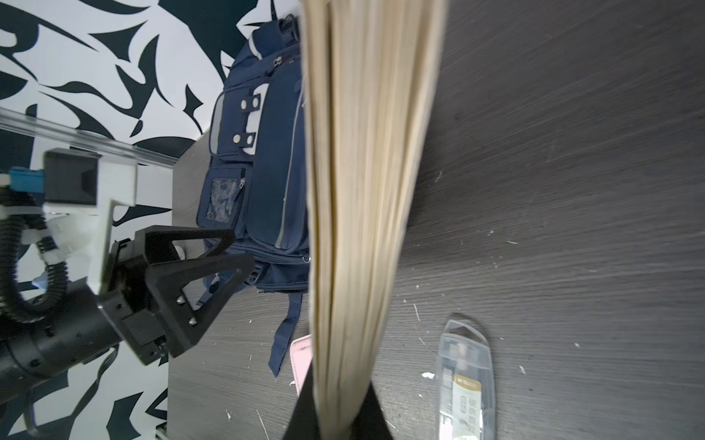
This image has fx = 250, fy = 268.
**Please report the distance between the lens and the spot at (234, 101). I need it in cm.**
The spot at (234, 101) sits about 45 cm away.

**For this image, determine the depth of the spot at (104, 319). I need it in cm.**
About 18 cm.

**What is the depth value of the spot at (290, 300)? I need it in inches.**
I'd say 15 in.

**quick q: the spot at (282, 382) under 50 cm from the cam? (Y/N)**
Y

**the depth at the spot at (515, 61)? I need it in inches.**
Somewhere near 9 in.

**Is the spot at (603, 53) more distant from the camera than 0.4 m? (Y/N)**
N

